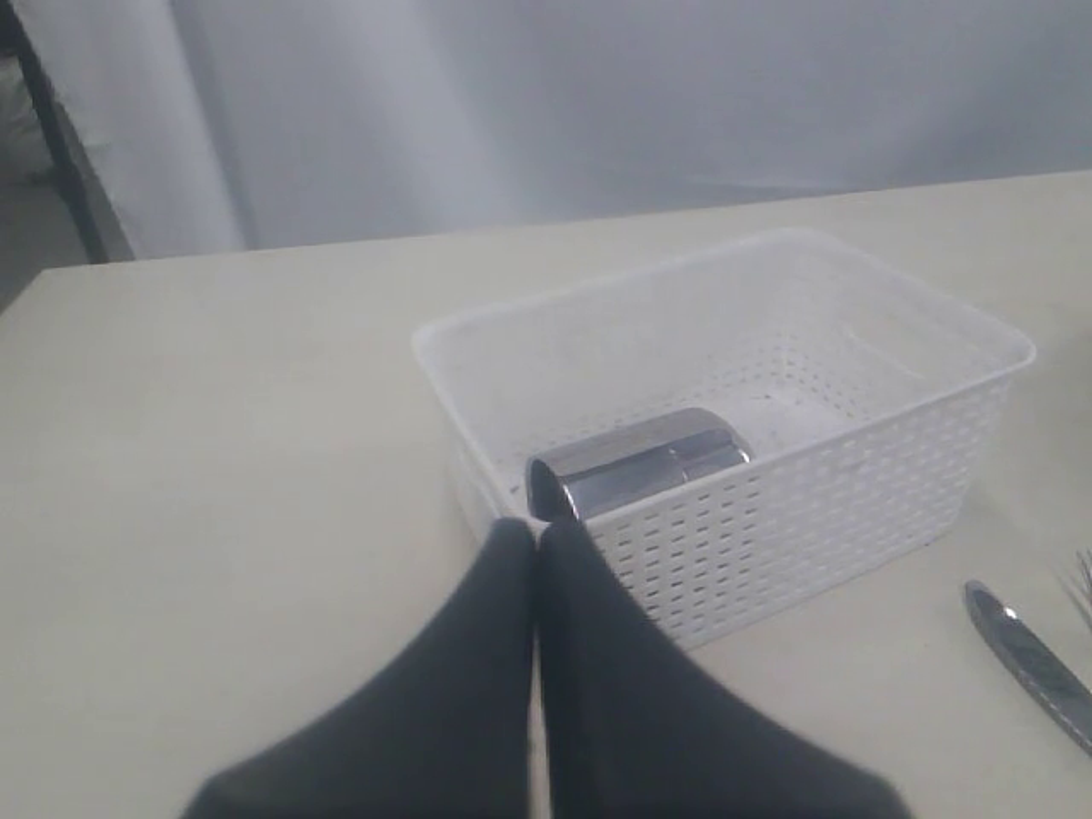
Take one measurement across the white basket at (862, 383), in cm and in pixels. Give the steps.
True size: about 16.9 cm
Edge pixels: (699, 253), (793, 602)
Size in pixels = sqrt((793 - 699)^2 + (602 - 253)^2) = 361 px
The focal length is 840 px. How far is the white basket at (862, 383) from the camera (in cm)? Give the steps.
Depth = focal length * true size / size in pixels = 840 * 16.9 / 361 = 39.3 cm
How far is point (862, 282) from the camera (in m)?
0.40
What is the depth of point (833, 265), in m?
0.42
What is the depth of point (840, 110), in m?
0.79
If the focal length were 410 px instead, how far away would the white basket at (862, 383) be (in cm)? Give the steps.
Depth = focal length * true size / size in pixels = 410 * 16.9 / 361 = 19.2 cm
